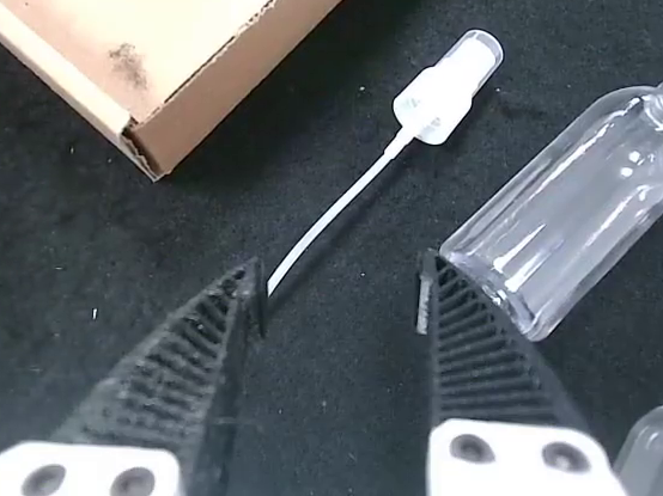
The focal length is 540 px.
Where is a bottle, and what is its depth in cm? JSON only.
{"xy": [557, 227], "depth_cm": 17.1}
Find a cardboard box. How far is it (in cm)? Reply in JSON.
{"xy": [152, 26], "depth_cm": 20.7}
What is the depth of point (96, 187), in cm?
19.3
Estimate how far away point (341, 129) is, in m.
0.201
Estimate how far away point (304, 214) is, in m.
0.194
